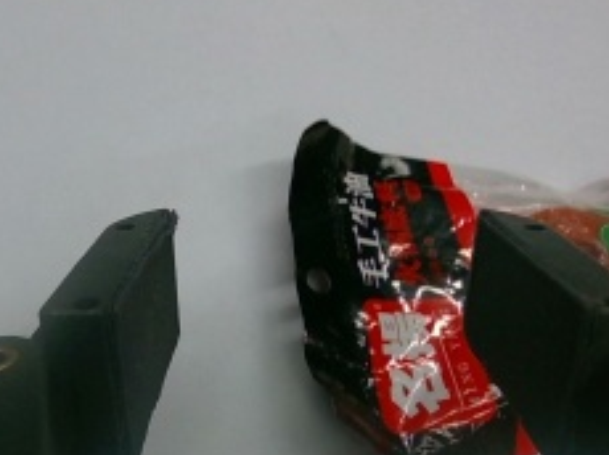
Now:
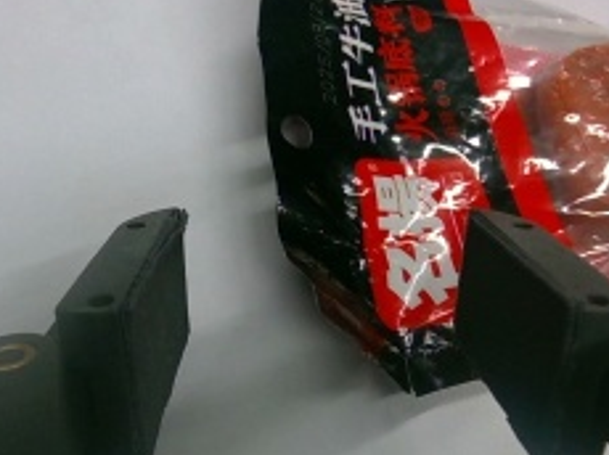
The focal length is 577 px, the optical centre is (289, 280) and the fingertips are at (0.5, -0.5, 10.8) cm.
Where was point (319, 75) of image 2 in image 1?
[334, 237]
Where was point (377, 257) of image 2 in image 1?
[382, 377]
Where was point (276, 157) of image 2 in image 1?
[303, 299]
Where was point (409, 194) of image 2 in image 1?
[406, 326]
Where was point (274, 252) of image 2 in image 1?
[302, 373]
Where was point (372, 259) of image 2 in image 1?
[379, 378]
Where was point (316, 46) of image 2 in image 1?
[332, 215]
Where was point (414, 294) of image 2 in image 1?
[412, 406]
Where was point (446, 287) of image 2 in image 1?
[437, 399]
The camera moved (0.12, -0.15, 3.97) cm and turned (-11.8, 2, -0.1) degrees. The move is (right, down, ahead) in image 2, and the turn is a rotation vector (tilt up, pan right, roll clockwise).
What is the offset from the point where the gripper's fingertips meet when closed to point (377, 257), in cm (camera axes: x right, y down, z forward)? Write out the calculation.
Match in image 1: (382, 377)
Lens distortion: small
Corrected for the turn = (382, 377) rotated by (11.8, -2, 0.1) degrees = (360, 257)
Disparity in x = 360 - 377 = -17 px
Pixels from centre = 360 - 289 = 71 px
Depth = (focal length * move right - pixels from centre * move ahead) / disparity = (577 * 0.12 - 71 * 3.97) / (-17) = (69.24 - 281.87) / (-17) = -212.63 / (-17) = 12.5 cm
Right of the camera = (x - centre x) * depth / focal length = (377 - 289) * 12.5 / 577 = 1.9 cm
Down from the camera = (y - centre y) * depth / focal length = (257 - 280) * 12.5 / 577 = -0.5 cm
Offset = (right, down, depth) - fingertips = (1.9, -0.5, 12.5) - (0.5, -0.5, 10.8) = (1.4, 0.0, 1.7) cm
Between the fingers? no
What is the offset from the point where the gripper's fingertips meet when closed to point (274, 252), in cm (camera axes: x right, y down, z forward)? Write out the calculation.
Match in image 1: (302, 373)
Lens distortion: small
Corrected for the turn = (302, 373) rotated by (11.8, -2, 0.1) degrees = (282, 253)
Disparity in x = 282 - 274 = 8 px, too small to triangulate
Depth: about 13.4 cm
Right of the camera = (x - centre x) * depth / focal length = (274 - 289) * 13.4 / 577 = -0.3 cm
Down from the camera = (y - centre y) * depth / focal length = (252 - 280) * 13.4 / 577 = -0.7 cm
Offset = (right, down, depth) - fingertips = (-0.3, -0.7, 13.4) - (0.5, -0.5, 10.8) = (-0.8, -0.2, 2.6) cm
Between the fingers? no
